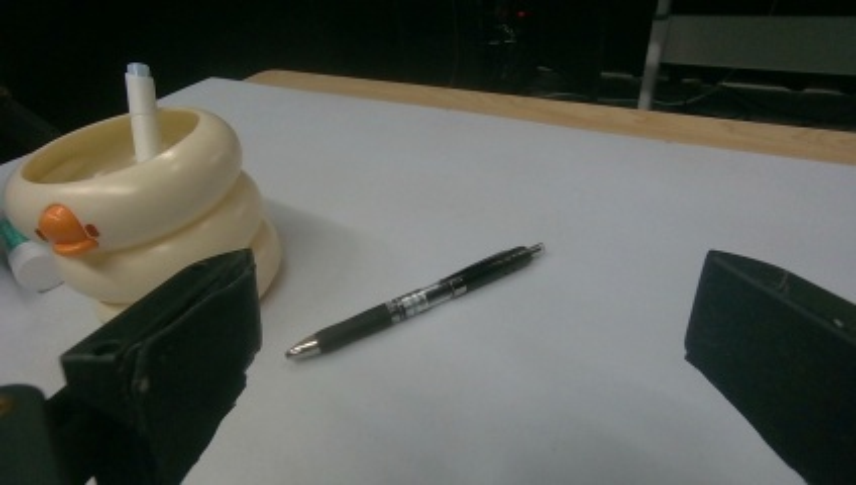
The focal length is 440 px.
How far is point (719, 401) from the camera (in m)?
0.18
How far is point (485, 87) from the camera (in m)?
1.75
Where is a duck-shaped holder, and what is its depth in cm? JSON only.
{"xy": [132, 219], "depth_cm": 18.3}
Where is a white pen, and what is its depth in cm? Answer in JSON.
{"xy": [138, 75], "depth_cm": 22.7}
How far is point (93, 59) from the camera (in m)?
0.58
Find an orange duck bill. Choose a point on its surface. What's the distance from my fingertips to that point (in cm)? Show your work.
Where the fingertips would meet: at (462, 268), depth ≈ 11.2 cm
Orange duck bill: at (61, 229), depth ≈ 17.3 cm
Ahead = object depth - fingertip depth = 17.3 - 11.2 = 6.1 cm
Right of the fingertips ≈ -15.5 cm
Down from the fingertips ≈ -1.2 cm
Distance = √(ahead² + right² + down²) = √(6.1² + (-15.5)² + (-1.2)²) = 16.7 cm
